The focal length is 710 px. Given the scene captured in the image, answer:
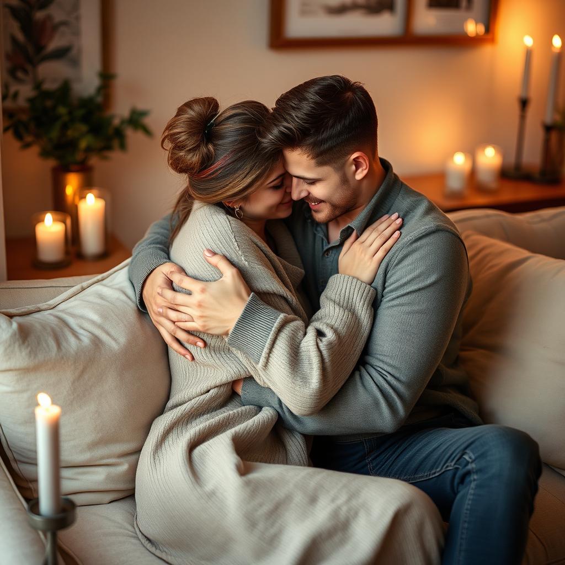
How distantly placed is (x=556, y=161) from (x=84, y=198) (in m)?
1.96

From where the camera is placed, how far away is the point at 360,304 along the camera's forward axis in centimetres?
138

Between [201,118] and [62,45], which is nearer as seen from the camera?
[201,118]

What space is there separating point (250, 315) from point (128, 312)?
302 mm

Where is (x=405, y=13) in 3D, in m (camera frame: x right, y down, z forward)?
(0.46, -0.99, 2.63)

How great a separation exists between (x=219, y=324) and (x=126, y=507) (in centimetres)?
41

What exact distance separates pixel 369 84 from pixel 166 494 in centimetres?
189

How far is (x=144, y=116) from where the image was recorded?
7.21 ft

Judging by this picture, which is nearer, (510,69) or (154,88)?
(154,88)

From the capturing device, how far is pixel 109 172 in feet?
7.73

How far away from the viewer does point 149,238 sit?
1.65 m

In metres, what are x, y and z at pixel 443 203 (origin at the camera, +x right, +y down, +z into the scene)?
(0.57, -0.28, 2.53)

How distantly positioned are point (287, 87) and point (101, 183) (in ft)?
2.42

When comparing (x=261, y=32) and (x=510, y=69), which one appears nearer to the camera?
(x=261, y=32)

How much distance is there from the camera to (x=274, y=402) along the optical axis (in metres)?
1.40

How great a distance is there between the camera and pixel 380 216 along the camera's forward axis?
5.02 ft

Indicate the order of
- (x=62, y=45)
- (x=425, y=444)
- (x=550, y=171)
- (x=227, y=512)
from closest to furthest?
(x=227, y=512)
(x=425, y=444)
(x=62, y=45)
(x=550, y=171)

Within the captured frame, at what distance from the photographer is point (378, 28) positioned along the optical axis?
2.61 meters

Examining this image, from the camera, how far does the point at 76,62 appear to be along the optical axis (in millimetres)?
2156

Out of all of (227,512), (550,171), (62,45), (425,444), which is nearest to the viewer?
(227,512)

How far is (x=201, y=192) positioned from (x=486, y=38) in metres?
1.88

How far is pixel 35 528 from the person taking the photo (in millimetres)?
923

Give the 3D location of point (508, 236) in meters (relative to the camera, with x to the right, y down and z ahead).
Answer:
(0.62, -0.12, 1.94)
